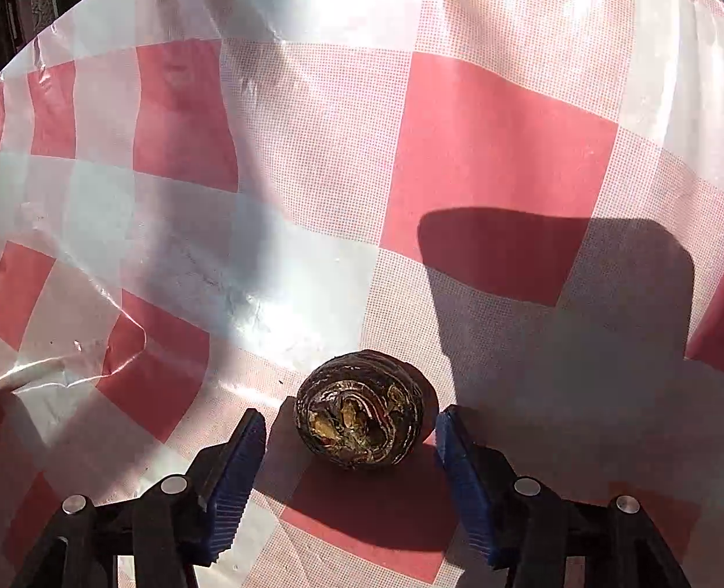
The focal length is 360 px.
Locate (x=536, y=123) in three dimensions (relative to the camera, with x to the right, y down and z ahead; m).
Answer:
(0.040, -0.040, 0.069)

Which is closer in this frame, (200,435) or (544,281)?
(544,281)

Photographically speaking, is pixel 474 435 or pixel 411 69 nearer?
pixel 411 69

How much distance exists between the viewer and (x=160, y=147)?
4.38 inches

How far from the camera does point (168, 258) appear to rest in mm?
127

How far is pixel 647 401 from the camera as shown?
84 millimetres

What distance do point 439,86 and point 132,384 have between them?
15.9cm

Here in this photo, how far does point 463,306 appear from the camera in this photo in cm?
9.5

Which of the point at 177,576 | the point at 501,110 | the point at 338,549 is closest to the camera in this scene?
the point at 177,576

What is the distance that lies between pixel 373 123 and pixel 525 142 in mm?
37

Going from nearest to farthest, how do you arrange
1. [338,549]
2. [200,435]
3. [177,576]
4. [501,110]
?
1. [177,576]
2. [501,110]
3. [338,549]
4. [200,435]

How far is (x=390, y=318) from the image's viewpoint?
0.349 ft

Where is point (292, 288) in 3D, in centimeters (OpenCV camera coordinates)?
(-2.2, -0.2, 11.5)

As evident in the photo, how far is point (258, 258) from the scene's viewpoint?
0.116 metres

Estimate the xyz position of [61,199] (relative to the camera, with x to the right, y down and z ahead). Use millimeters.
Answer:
(-156, -54, 133)

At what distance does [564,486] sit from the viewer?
0.095m

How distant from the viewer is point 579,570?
2.97 inches

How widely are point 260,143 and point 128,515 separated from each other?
0.345ft

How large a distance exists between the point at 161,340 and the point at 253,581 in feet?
0.338

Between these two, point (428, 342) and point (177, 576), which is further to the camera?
point (428, 342)

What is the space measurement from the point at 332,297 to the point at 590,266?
0.248 feet

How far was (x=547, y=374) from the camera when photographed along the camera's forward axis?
0.093 meters

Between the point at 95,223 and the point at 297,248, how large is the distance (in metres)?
0.109
